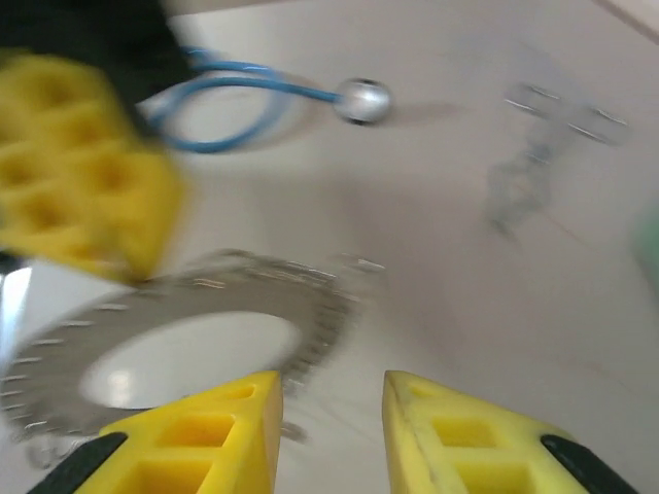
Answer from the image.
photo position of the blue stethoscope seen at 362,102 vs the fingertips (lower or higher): higher
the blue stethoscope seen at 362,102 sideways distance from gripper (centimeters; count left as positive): -3.0
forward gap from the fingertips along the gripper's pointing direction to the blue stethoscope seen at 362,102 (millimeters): 348
